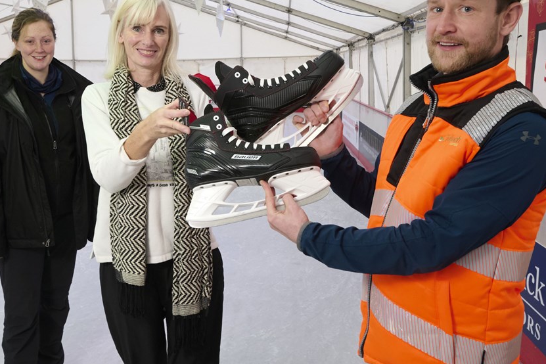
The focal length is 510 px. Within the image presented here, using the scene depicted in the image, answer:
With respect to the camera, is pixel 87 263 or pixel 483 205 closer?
pixel 483 205

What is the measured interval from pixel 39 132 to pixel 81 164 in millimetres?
205

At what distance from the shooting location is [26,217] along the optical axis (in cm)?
190

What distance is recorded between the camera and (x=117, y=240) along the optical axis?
4.76 ft

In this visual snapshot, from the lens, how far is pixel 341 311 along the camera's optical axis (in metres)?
3.20

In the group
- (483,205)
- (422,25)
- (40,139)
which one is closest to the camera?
(483,205)

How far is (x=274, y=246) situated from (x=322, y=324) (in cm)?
134

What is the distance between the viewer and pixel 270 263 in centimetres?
395

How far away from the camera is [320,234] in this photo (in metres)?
1.10

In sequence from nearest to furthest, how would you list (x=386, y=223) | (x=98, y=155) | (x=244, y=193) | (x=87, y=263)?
1. (x=386, y=223)
2. (x=98, y=155)
3. (x=87, y=263)
4. (x=244, y=193)

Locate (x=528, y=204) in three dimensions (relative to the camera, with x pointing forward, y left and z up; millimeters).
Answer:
(1002, -462, -37)

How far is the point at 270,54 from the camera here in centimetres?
1952

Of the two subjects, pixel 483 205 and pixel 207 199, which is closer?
pixel 483 205

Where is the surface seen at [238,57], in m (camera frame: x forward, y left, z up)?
(19.46, 1.39, 4.82)

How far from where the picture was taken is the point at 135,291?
58.9 inches

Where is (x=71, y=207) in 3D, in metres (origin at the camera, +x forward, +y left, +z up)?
(2.04, 0.83, -0.10)

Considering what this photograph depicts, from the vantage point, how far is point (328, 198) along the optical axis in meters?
6.34

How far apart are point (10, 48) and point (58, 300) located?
20.8m

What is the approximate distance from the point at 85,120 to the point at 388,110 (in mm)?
8474

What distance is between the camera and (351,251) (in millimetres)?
1062

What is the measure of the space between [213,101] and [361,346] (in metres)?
0.72

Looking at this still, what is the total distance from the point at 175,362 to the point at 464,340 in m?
0.87

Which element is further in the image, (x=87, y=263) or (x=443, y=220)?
(x=87, y=263)
